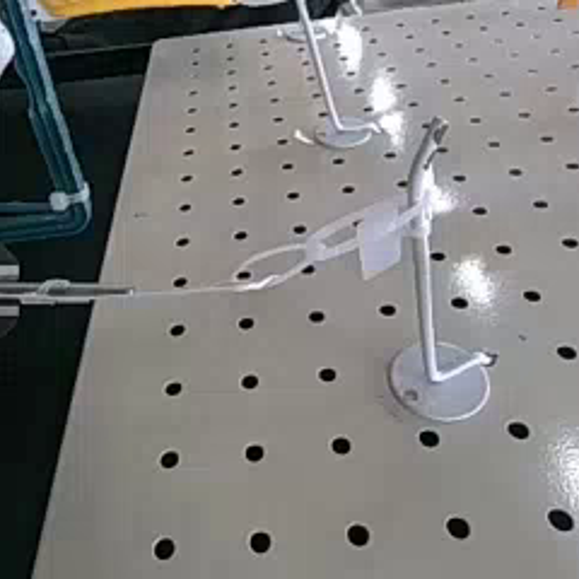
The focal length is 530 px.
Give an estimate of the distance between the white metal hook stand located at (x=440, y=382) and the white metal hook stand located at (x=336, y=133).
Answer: about 0.18 m
